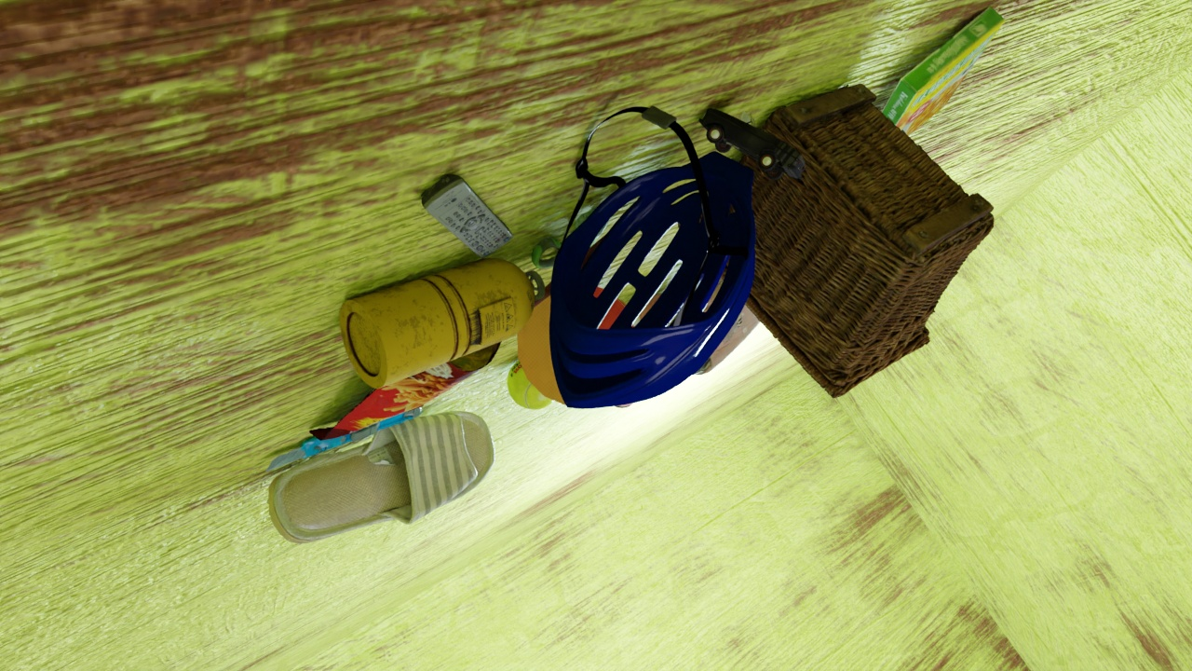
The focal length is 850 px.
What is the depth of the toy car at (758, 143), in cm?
70.1
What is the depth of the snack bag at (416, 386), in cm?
81.0
